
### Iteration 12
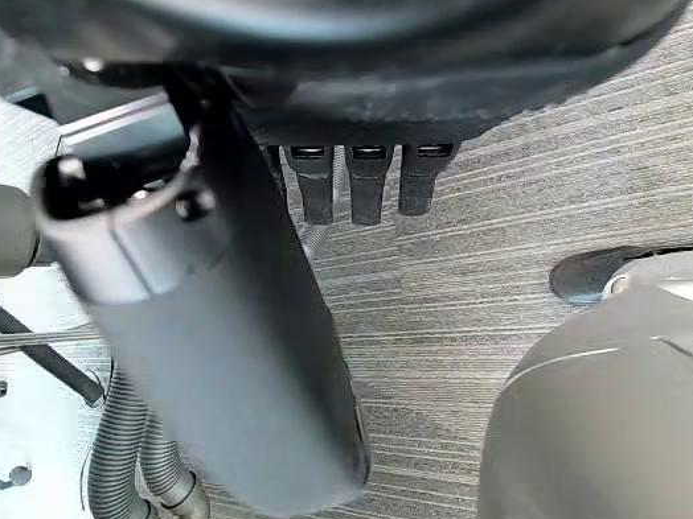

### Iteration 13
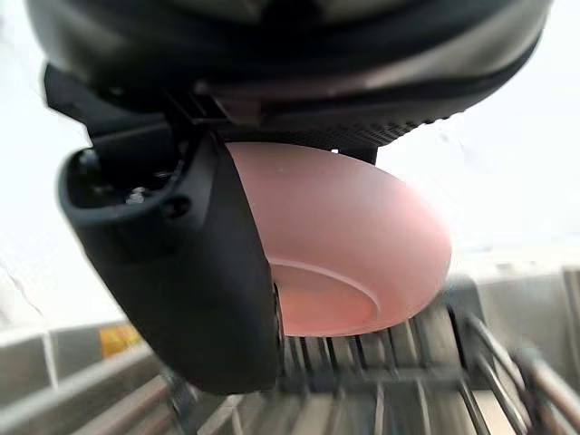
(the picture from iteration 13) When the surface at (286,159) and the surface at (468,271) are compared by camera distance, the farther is the surface at (468,271).
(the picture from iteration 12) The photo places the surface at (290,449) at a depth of 6.5 cm.
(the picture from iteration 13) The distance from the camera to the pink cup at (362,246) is 8.6 cm.
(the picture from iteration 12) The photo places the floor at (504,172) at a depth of 61.7 cm.
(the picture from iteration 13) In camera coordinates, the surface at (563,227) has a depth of 30.7 cm.
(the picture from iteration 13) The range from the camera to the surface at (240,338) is 6.8 cm.
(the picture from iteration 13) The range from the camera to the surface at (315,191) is 8.0 cm.
